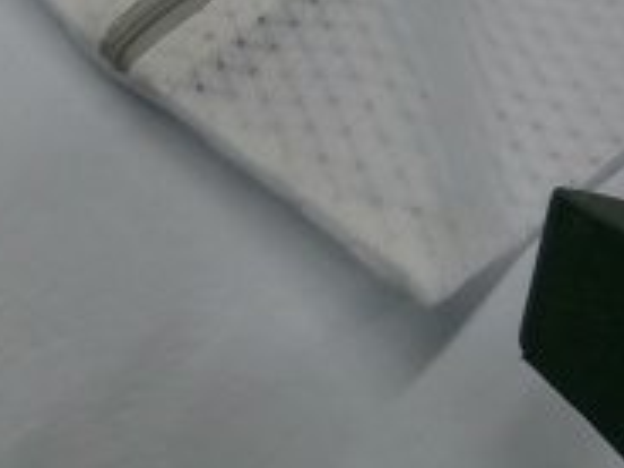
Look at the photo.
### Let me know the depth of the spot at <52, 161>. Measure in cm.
~15.5 centimetres.

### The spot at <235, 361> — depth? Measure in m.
~0.136 metres.

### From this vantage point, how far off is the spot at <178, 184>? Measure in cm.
~15.5 centimetres.

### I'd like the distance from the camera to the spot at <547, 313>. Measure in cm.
~10.1 centimetres.

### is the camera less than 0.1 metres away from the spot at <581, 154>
Nope.

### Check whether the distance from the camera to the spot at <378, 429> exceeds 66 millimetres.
Yep.

